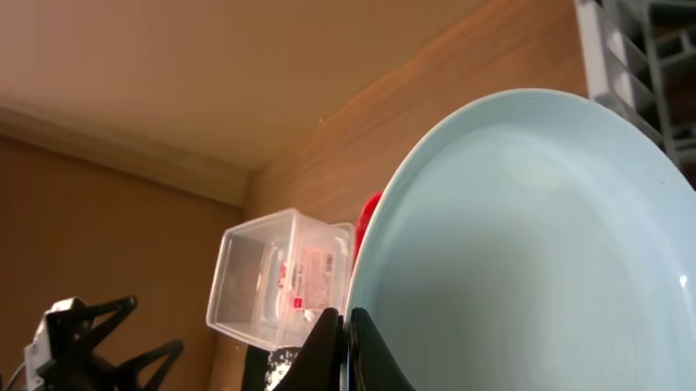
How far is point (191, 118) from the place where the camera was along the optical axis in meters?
0.777

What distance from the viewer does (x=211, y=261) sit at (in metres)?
0.946

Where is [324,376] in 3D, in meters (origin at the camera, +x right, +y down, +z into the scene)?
(-0.003, 0.031, 0.060)

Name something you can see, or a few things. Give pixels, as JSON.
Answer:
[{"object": "blue plate", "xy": [522, 250]}]

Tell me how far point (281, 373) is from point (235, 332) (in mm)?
107

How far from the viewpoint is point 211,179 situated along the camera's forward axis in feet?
3.251

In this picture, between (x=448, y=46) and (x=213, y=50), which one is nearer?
(x=448, y=46)

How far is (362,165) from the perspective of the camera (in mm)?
555

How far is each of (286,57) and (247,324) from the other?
492 millimetres

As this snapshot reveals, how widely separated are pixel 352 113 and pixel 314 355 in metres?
0.587

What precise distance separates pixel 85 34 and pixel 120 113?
261mm

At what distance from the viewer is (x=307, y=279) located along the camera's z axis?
454mm

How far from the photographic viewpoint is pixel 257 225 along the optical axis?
1.971 ft

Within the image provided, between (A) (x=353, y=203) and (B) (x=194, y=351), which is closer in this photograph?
(A) (x=353, y=203)

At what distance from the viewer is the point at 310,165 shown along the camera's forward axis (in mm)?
713

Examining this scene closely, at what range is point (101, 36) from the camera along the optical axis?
558 mm

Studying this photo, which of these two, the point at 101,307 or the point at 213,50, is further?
the point at 213,50

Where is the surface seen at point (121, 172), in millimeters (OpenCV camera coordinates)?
(-568, -57, 889)
